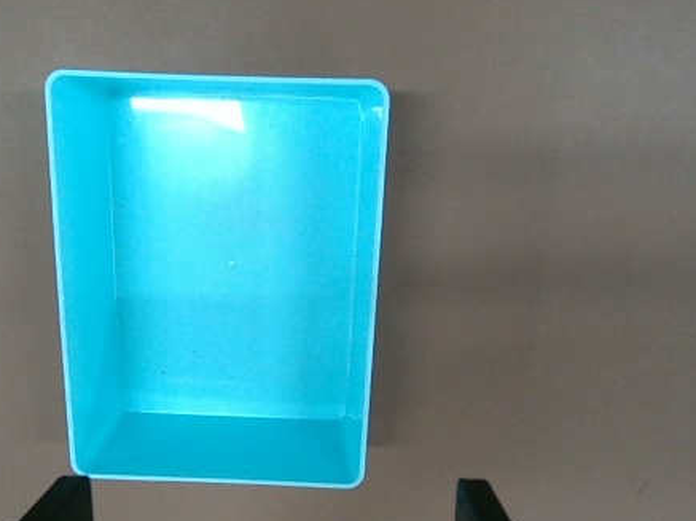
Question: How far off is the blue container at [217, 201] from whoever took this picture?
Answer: 55.2 centimeters

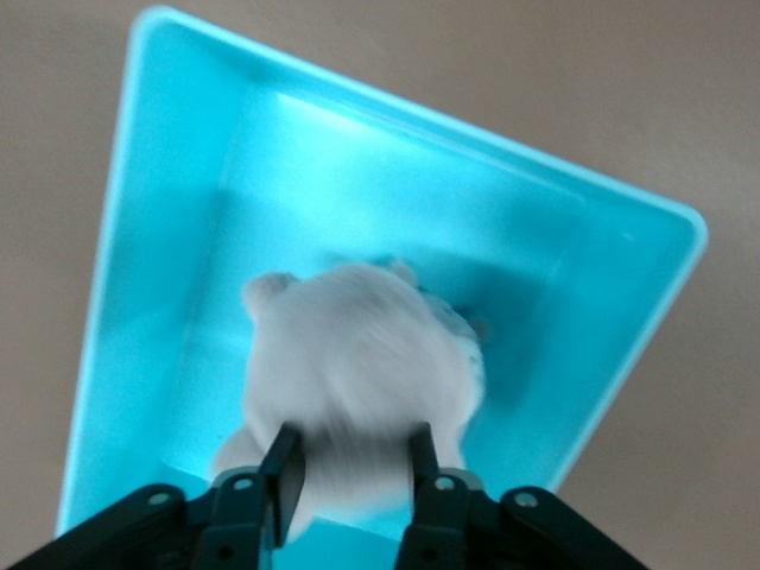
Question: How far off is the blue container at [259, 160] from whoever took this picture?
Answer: 28.8 centimeters

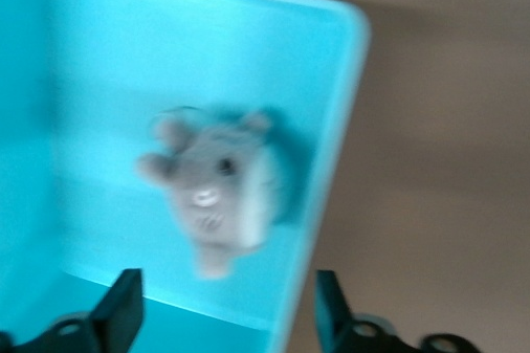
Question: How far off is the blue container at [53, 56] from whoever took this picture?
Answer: 32.4 centimeters

